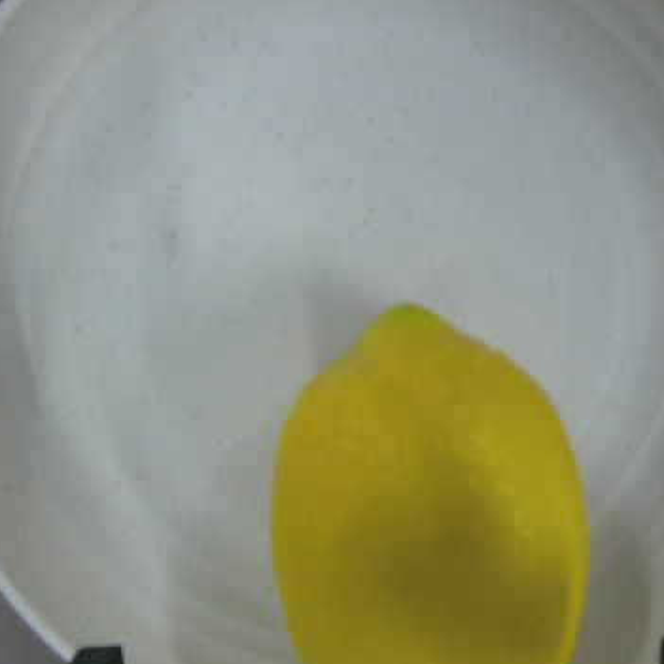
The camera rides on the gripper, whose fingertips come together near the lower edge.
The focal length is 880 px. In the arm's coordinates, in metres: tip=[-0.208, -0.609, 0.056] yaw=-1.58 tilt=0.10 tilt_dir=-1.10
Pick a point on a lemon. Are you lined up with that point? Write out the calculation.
Lemon: at (432, 532)
Where the gripper would land: (386, 661)
Gap right in the picture ≈ 0.008 m
Gap up in the picture ≈ 0.025 m
Picture right, in the arm's axes = (cos(yaw), sin(yaw)) = (cos(-1.58), sin(-1.58)) = (-0.009, -1.000)
Picture up, in the arm's axes = (-sin(yaw), cos(yaw)) = (1.000, -0.009)
Move = gap right * picture right + gap up * picture up = 0.008 * (-0.009, -1.000) + 0.025 * (1.000, -0.009) = (0.025, -0.008) m
Goal = tip + move = (-0.208, -0.609) + (0.025, -0.008) = (-0.183, -0.617) m
Length of the move = sqrt(0.025^2 + (-0.008)^2) = 0.026 m
Lined up (within 0.02 m)? 0.026 >= 0.02, so no
